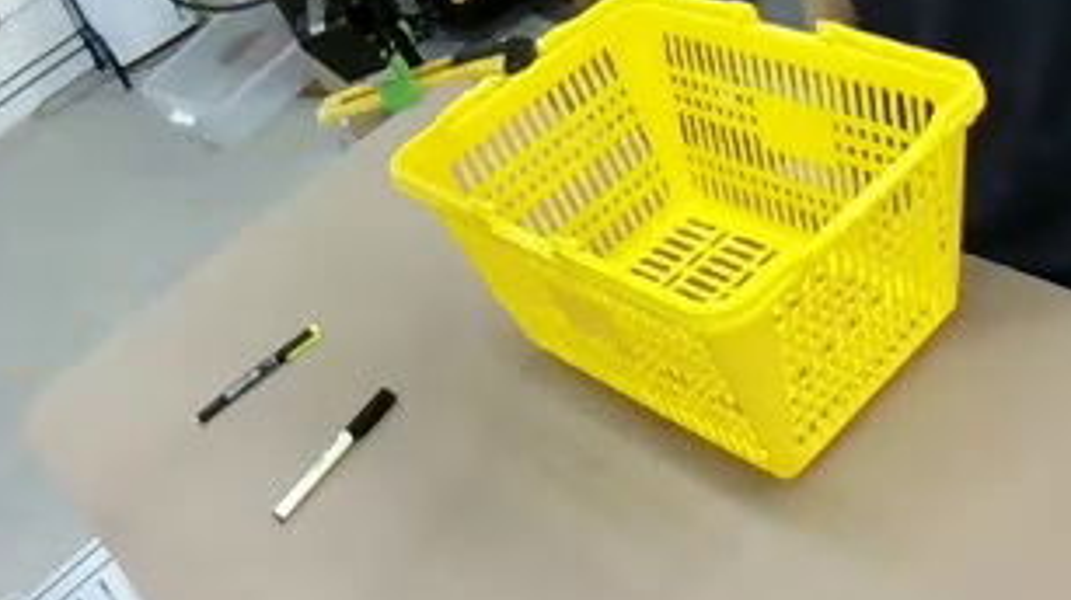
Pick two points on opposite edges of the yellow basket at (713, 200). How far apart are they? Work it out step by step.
Actual span ≈ 35.8 cm
Edges: (522, 77), (945, 313)
Apparent span = sqrt((945 - 522)^2 + (313 - 77)^2) = 484 px
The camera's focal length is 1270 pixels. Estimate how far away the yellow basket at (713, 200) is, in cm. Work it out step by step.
Distance from the camera = focal length * actual span / apparent span = 1270 * 35.8 / 484 = 93.9 cm
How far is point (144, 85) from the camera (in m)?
3.859
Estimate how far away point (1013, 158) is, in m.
0.998
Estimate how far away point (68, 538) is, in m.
2.355
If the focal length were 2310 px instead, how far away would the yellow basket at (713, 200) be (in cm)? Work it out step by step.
Distance from the camera = focal length * actual span / apparent span = 2310 * 35.8 / 484 = 170.9 cm
